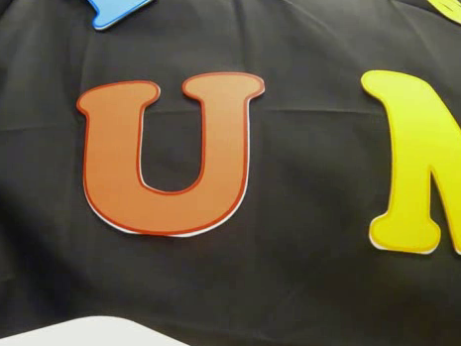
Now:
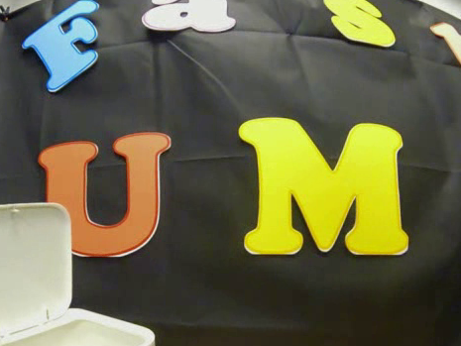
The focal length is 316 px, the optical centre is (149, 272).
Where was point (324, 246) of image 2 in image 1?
out of view
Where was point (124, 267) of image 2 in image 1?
[190, 253]
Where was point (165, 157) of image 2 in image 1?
[256, 104]
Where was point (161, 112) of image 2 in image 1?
[248, 51]
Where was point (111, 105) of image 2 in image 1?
[178, 43]
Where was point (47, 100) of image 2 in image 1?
[92, 39]
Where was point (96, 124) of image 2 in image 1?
[158, 64]
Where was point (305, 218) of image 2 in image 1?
[445, 207]
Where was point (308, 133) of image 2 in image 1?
[443, 99]
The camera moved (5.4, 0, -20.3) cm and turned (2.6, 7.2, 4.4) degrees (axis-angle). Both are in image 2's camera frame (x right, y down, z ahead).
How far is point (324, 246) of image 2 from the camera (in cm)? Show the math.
Match in image 1: out of view, so can't triangulate
Depth ≈ 53.1 cm
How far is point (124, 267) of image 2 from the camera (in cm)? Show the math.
Match in image 1: (190, 253)
Lens distortion: small
Without the rotation = (190, 253) rotated by (-2.6, -7.2, -4.4) degrees = (149, 266)
Shift in x = 149 - 124 = 25 px
Pixels from centre = 149 - 149 = 0 px
Depth = (focal length × move right - pixels from centre × move ahead) / shift = (316 × 5.4 - 0 × (-20.3)) / 25 = (1706.4 - 0) / 25 = 1706.4 / 25 = 68.3 cm
